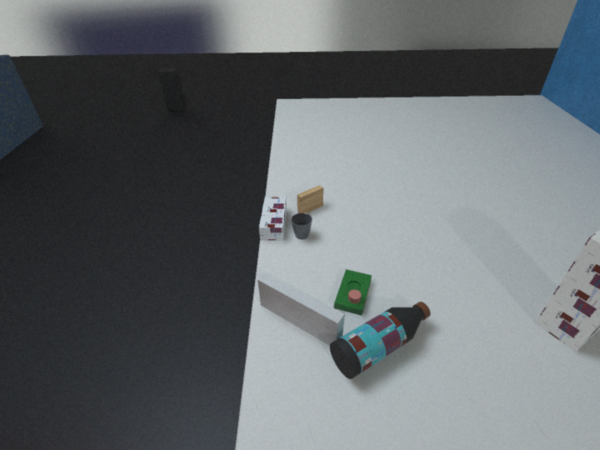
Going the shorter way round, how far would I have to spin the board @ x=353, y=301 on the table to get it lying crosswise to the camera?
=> Roughly 71 degrees.
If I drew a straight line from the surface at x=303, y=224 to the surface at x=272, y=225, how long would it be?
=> Roughly 7.9 cm.
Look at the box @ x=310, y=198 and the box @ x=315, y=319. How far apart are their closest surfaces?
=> Roughly 27.0 cm.
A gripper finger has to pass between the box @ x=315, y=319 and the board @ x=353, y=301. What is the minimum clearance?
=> Roughly 5.1 cm.
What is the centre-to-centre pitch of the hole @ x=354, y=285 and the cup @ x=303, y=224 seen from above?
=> Roughly 19.9 cm.
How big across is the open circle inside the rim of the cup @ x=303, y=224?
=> Roughly 4.5 cm.
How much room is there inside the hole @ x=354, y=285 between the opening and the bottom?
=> Roughly 0.4 cm.
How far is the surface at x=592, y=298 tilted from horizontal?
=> Roughly 90 degrees.
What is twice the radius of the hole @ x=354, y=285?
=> Roughly 2.7 cm.
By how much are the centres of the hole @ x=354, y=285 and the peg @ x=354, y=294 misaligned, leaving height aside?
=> Roughly 3.3 cm.
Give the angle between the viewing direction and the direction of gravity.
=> Roughly 51 degrees.
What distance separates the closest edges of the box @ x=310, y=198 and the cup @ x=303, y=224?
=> Roughly 5.1 cm.
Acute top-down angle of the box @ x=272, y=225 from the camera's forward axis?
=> Roughly 2 degrees.
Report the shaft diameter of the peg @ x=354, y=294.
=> Roughly 2.2 cm.
